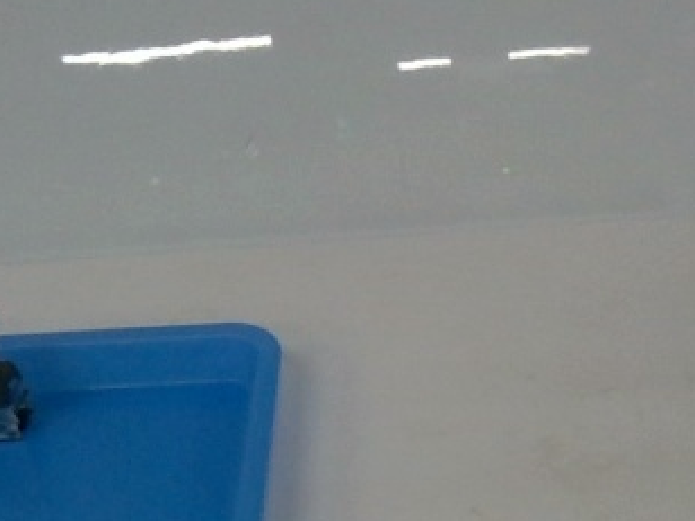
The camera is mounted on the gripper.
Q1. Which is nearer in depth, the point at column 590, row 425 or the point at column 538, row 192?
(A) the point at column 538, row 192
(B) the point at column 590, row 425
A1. (B) the point at column 590, row 425

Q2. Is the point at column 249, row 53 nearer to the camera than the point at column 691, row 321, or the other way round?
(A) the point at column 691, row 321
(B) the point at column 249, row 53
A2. (A) the point at column 691, row 321

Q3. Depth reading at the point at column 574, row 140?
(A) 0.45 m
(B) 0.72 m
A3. (B) 0.72 m

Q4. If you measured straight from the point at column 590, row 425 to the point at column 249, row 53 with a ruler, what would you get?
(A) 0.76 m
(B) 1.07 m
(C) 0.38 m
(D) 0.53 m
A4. (C) 0.38 m

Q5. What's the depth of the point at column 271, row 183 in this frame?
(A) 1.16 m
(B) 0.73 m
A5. (B) 0.73 m

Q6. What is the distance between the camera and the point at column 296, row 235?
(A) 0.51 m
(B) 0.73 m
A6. (B) 0.73 m

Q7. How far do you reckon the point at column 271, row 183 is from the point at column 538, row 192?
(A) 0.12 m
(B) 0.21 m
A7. (B) 0.21 m

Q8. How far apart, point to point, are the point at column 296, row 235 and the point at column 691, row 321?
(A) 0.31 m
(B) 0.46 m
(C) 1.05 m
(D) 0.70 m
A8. (A) 0.31 m

